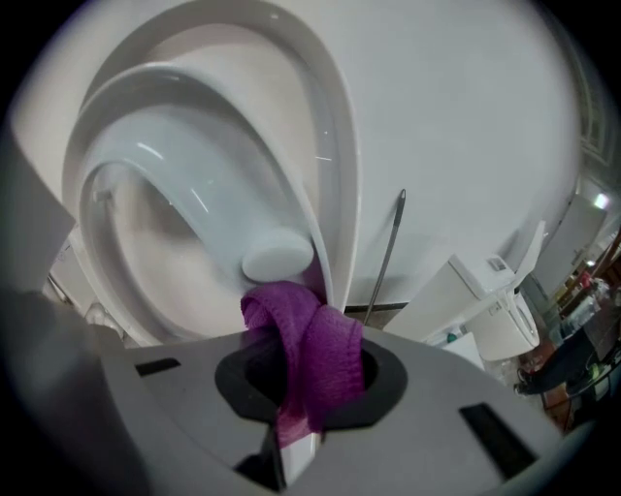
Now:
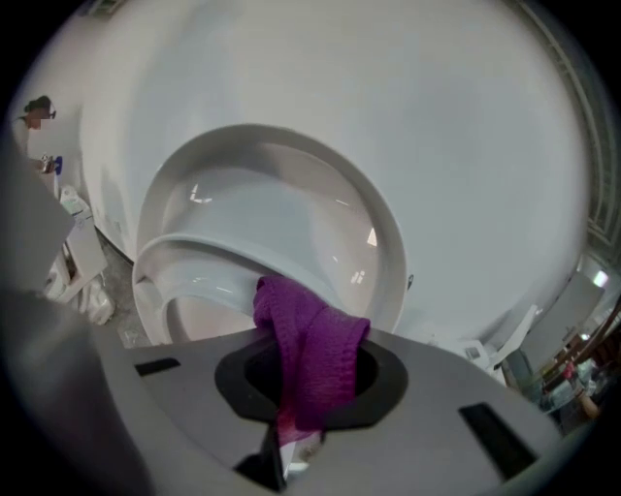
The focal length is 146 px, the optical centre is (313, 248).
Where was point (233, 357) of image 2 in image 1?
on the gripper
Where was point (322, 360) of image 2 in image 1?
on the gripper
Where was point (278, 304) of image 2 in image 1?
on the gripper
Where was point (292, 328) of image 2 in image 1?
on the gripper
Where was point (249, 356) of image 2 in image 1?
on the gripper
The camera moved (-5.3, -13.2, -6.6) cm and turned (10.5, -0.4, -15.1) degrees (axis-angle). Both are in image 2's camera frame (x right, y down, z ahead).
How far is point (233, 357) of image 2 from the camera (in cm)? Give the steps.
Match in image 1: it moves with the camera, so can't triangulate
Depth ≈ 5.3 cm
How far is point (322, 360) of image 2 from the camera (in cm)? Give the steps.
Match in image 1: it moves with the camera, so can't triangulate
Depth ≈ 6.7 cm
